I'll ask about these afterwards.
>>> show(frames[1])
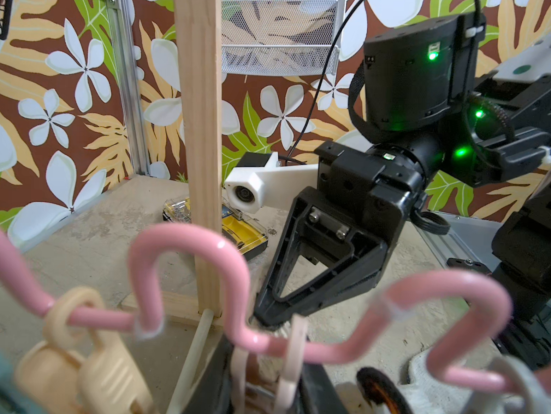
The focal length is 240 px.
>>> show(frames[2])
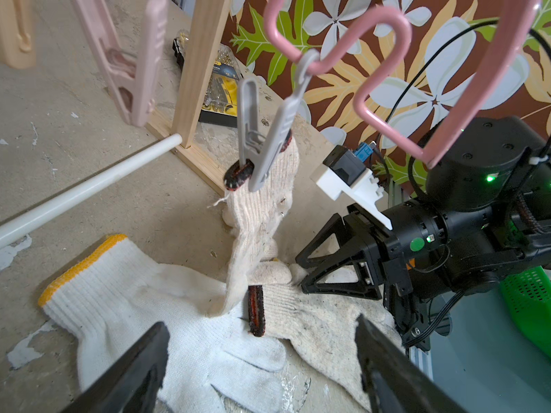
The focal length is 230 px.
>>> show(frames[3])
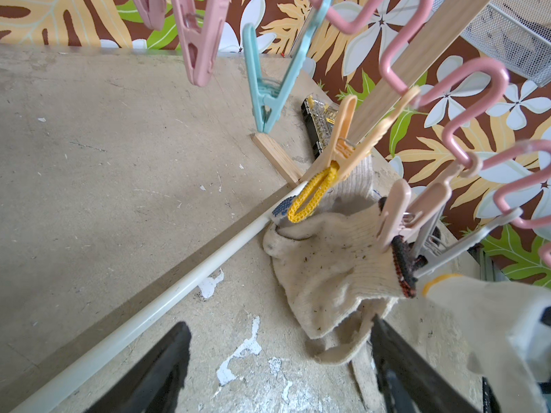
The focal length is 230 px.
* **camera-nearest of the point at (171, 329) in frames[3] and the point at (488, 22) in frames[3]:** point at (171, 329) in frames[3]
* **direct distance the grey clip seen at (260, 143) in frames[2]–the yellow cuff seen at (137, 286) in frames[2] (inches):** 6.6
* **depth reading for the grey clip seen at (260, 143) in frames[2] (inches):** 4.8
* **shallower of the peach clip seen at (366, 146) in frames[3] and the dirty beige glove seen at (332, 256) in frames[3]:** peach clip
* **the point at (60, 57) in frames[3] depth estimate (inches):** 11.3
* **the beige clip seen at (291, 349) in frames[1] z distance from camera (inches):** 2.6
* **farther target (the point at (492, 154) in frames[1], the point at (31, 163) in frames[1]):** point at (31, 163) in frames[1]
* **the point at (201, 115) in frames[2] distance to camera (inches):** 14.0
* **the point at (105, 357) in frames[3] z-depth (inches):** 6.6
